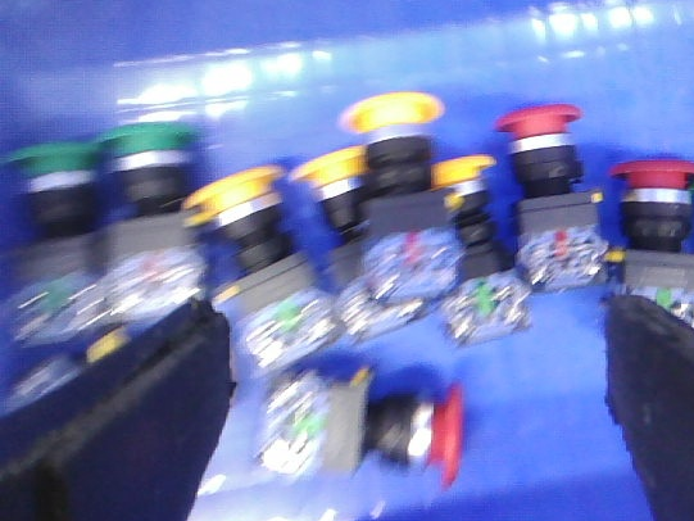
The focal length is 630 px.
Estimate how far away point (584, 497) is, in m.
0.27
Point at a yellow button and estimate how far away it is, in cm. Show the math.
Position in the image: (394, 108)
Endpoints: (388, 92), (393, 124)
Apparent span = √((393 − 388)² + (124 − 92)²) = 32 px
True span ≈ 1.2 cm
Depth = focal length × true span / apparent span = 630 × 1.2 / 32 = 23.6 cm
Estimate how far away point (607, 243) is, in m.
0.26
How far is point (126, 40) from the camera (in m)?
0.29
